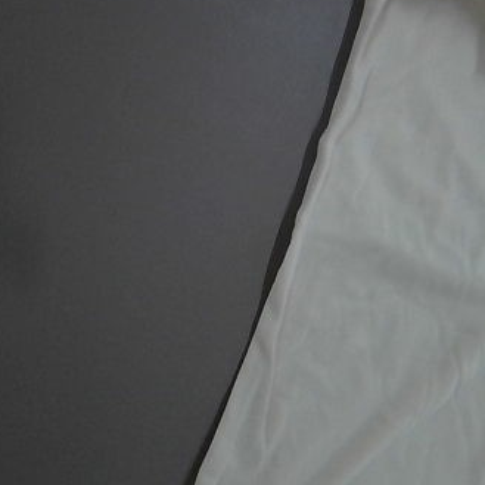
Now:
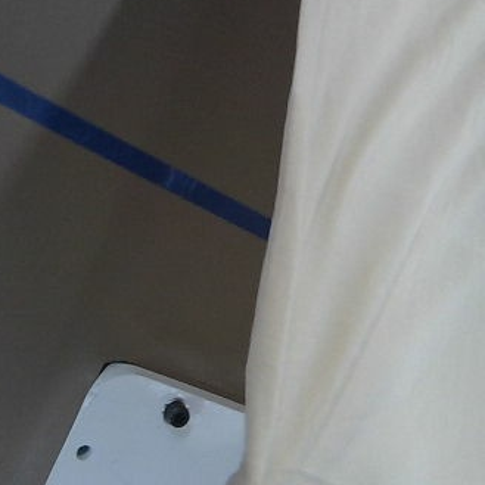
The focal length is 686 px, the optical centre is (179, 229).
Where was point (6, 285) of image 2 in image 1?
out of view
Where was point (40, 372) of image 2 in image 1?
out of view
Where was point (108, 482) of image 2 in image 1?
out of view
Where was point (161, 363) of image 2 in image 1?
out of view
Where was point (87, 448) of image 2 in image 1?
out of view
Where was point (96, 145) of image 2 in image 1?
out of view
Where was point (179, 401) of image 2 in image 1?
out of view
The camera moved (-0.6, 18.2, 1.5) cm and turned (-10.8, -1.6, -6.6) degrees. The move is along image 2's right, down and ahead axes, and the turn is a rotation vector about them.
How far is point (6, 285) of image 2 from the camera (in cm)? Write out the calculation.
In image 1: out of view, so can't triangulate
Estimated depth ≈ 27.8 cm
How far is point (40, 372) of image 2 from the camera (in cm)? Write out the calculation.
In image 1: out of view, so can't triangulate
Estimated depth ≈ 29.1 cm
